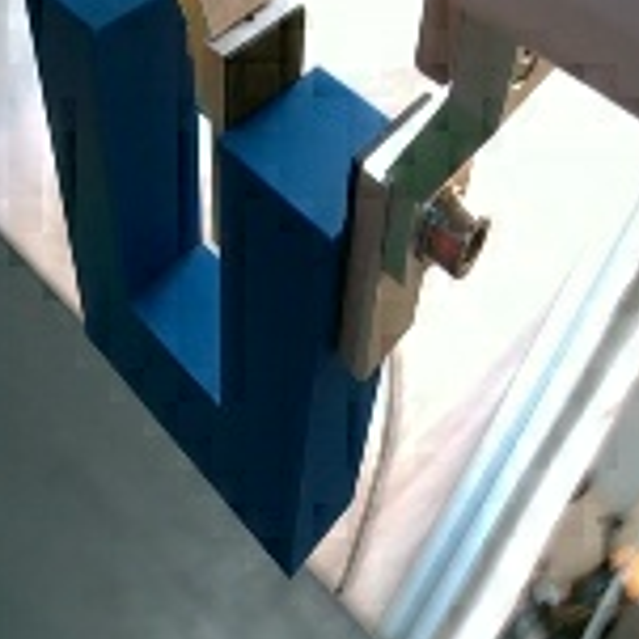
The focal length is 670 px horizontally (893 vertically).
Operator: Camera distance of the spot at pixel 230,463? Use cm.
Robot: 18.0cm.
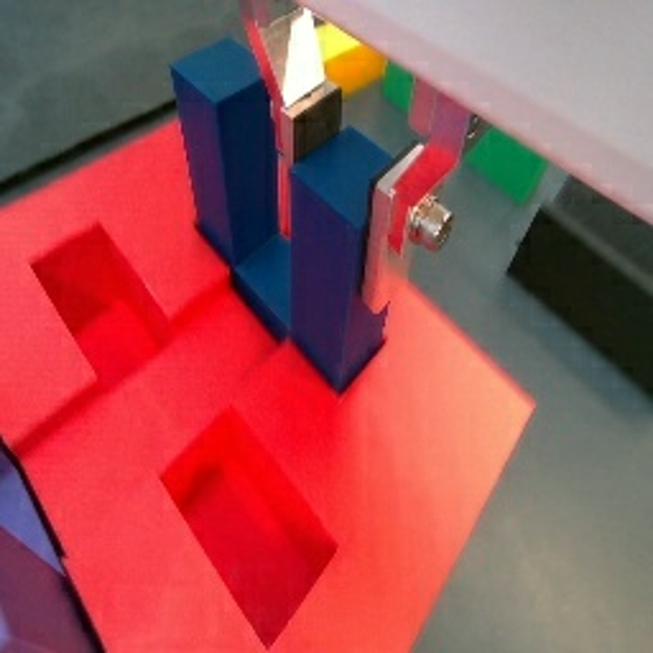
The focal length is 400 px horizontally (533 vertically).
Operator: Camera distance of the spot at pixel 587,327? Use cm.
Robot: 26.8cm.
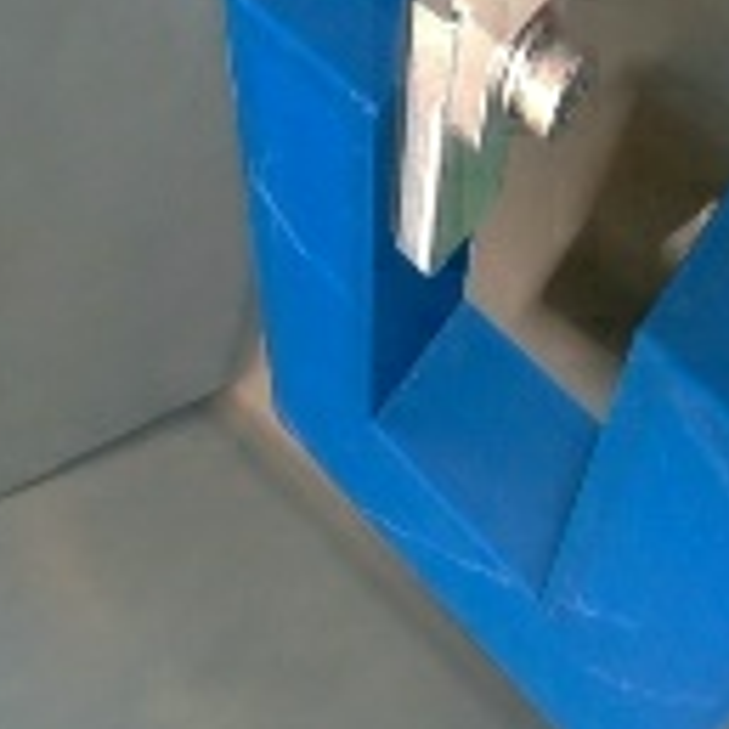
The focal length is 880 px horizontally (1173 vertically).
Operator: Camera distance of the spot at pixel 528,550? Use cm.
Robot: 16.3cm.
